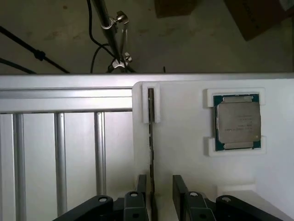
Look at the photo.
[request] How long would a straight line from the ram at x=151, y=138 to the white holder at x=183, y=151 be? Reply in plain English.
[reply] About 0.039 m, straight-line.
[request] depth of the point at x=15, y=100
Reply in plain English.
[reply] I'd estimate 0.175 m.
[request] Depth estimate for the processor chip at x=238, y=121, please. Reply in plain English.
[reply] Close to 0.169 m.
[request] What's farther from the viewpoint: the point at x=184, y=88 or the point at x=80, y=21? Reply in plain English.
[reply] The point at x=80, y=21, by depth.
